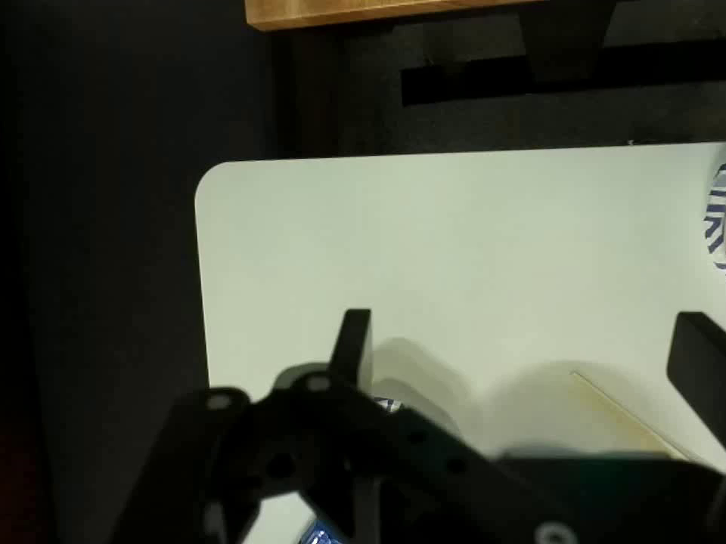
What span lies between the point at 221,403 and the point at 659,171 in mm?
437

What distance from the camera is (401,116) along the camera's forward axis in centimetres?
115.2

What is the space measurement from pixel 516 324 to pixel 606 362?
8.4cm

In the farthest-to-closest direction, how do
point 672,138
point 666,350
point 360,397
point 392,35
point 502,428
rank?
point 392,35, point 672,138, point 502,428, point 666,350, point 360,397

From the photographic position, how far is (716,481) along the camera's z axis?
3.40 inches

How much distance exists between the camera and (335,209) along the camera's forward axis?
534mm

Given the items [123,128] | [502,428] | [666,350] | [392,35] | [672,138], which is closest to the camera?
[666,350]

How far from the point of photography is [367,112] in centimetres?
117.6

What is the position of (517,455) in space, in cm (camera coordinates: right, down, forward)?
(14.3, 17.0, 50.3)

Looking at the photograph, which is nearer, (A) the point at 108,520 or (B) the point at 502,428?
(B) the point at 502,428

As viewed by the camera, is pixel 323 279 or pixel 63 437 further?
pixel 63 437

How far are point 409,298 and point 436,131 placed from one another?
692 mm

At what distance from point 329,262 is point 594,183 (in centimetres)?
25.3

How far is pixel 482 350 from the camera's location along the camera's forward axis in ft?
1.659

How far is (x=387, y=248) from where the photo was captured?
0.522m

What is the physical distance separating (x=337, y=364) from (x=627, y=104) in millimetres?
1061

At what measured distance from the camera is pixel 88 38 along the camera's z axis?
2.900ft

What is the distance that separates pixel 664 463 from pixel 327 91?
1028 mm

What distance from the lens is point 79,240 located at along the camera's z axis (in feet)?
3.113

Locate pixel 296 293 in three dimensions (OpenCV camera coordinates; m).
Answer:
(-0.065, 0.021, 0.559)

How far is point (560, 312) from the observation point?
477mm

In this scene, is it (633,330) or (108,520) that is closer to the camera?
(633,330)

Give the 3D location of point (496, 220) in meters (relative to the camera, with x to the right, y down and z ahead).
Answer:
(0.119, -0.046, 0.484)
